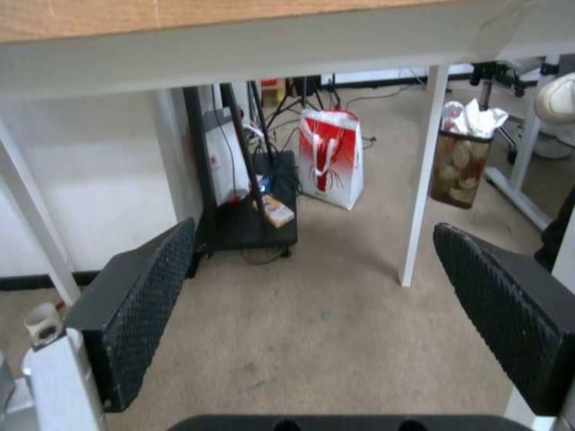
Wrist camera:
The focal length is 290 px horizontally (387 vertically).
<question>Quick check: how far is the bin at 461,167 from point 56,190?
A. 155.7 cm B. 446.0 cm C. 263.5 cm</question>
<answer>A</answer>
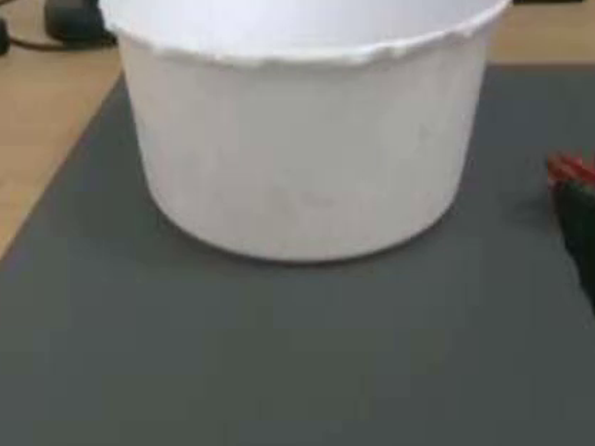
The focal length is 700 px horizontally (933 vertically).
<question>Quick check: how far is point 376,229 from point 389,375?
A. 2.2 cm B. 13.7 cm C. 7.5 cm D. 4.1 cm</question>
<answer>C</answer>
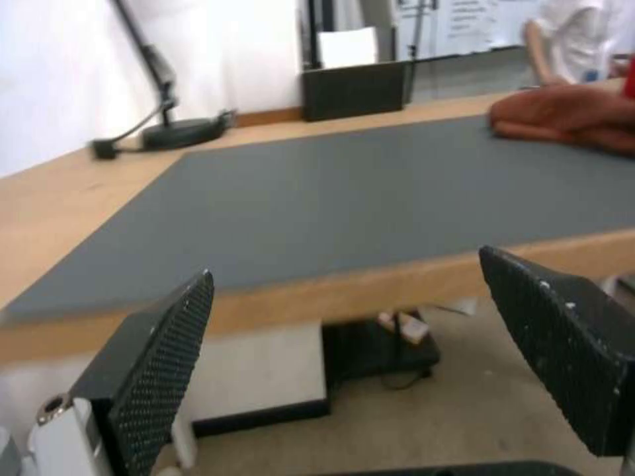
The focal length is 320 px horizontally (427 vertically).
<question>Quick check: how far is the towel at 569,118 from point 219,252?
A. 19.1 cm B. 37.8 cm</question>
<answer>B</answer>
